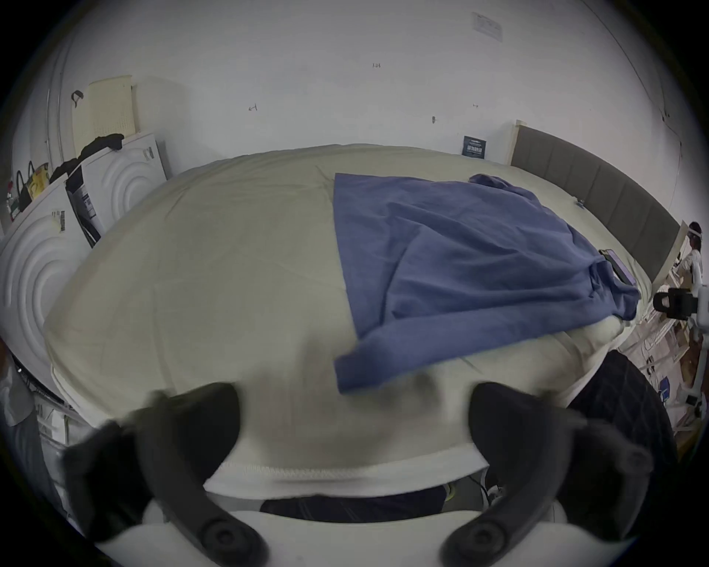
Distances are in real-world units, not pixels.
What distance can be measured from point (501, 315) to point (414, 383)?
0.121m

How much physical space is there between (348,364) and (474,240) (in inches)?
9.70

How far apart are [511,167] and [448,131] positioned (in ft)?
1.404

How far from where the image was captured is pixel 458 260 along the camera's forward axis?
0.799 ft

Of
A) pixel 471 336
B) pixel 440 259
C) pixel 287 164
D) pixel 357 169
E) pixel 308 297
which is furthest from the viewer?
pixel 287 164

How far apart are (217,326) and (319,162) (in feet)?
1.936

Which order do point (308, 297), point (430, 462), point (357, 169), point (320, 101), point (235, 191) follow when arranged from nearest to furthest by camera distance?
point (430, 462)
point (308, 297)
point (235, 191)
point (357, 169)
point (320, 101)

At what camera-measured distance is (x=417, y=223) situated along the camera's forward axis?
0.298 metres

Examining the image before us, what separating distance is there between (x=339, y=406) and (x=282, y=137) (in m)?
1.211

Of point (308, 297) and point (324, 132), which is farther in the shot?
point (324, 132)

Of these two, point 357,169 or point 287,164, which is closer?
point 357,169

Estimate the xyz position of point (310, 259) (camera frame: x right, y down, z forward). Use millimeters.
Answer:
(-53, -30, 250)

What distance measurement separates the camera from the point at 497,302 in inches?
7.85

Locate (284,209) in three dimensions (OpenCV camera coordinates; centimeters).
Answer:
(-12.4, -13.2, 34.4)

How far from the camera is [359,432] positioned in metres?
0.124

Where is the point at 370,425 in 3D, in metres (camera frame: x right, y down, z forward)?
(0.011, 0.101, 0.128)

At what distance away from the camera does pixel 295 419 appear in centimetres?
12.8

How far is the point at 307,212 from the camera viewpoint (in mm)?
333

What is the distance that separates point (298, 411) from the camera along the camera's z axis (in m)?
0.133

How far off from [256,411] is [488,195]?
0.555 m

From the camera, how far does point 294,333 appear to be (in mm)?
179

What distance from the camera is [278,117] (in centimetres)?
81.7

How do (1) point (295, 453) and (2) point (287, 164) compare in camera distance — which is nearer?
(1) point (295, 453)
